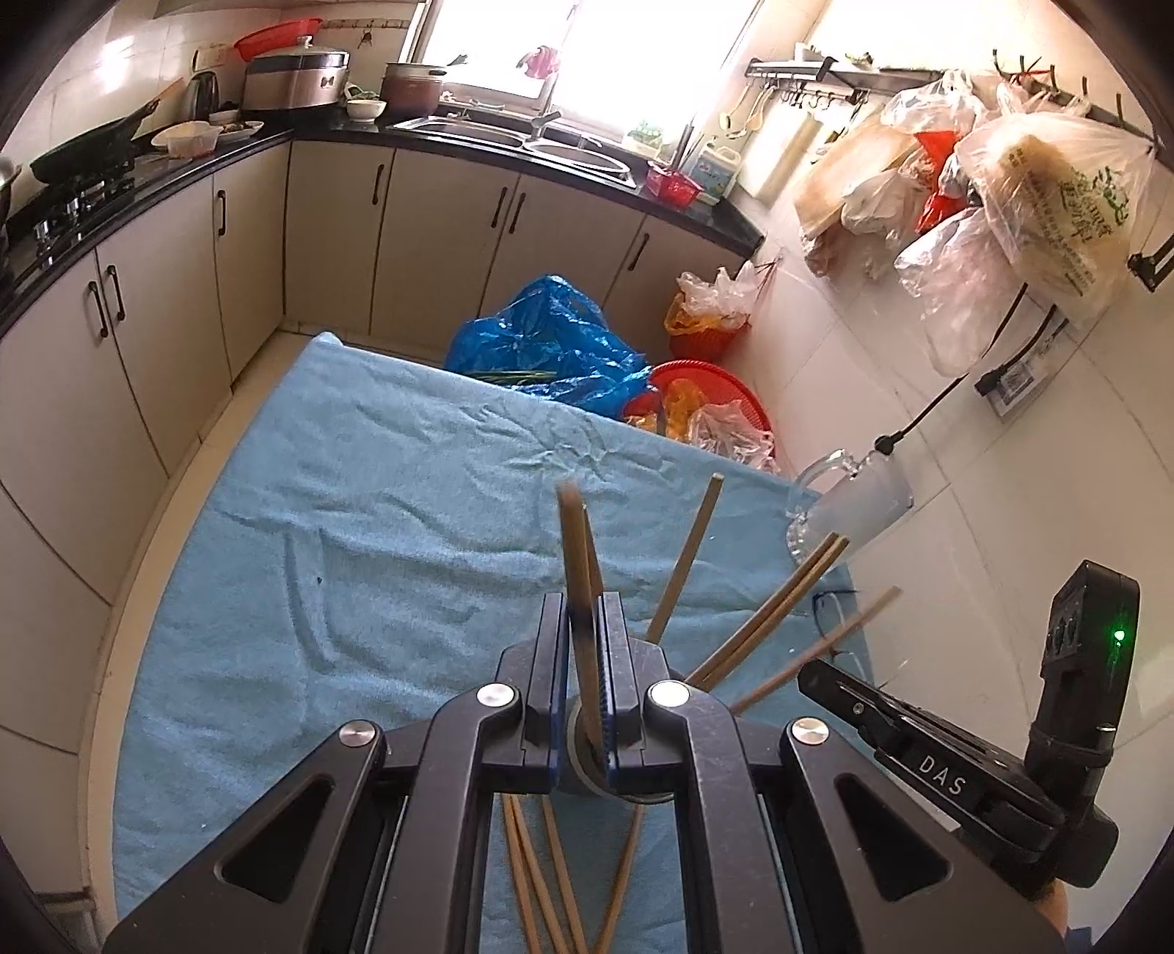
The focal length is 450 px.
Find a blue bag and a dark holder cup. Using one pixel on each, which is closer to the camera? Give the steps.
Blue bag: at (544, 346), depth ≈ 77.4 cm
Dark holder cup: at (588, 764), depth ≈ 20.1 cm
Comparison: 20.1 < 77.4
Answer: dark holder cup
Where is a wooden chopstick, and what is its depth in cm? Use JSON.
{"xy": [577, 558], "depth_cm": 12.3}
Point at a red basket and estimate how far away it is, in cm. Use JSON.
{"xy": [698, 390], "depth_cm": 90.1}
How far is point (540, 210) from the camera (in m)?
1.07
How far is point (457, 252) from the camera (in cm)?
115.9
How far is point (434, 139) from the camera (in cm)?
88.1
